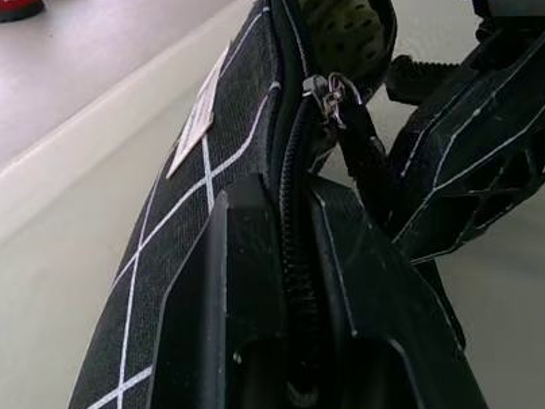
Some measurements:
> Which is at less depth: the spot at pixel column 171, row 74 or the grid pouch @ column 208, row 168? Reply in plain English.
Depth-wise, of the spot at pixel column 171, row 74 and the grid pouch @ column 208, row 168, the nearer is the grid pouch @ column 208, row 168.
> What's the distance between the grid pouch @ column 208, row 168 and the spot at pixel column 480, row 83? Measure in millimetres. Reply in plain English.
The vector from the grid pouch @ column 208, row 168 to the spot at pixel column 480, row 83 has a length of 68 mm.
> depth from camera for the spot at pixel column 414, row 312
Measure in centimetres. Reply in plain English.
The spot at pixel column 414, row 312 has a depth from the camera of 6.6 cm.
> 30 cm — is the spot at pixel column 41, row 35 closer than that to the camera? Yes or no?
no
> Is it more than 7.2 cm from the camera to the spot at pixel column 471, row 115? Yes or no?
yes
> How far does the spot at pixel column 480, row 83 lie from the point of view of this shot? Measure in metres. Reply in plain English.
Relative to the camera, the spot at pixel column 480, row 83 sits at a depth of 0.127 m.
